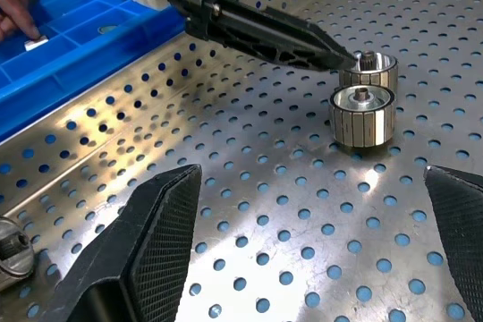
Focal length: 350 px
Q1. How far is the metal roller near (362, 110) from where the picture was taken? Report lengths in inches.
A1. 6.9 in from the camera.

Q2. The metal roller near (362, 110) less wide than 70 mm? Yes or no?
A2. Yes.

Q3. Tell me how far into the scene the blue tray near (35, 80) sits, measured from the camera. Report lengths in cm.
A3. Somewhere near 21.7 cm.

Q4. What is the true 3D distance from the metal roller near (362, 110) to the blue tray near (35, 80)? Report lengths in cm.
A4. They're about 19.8 cm apart.

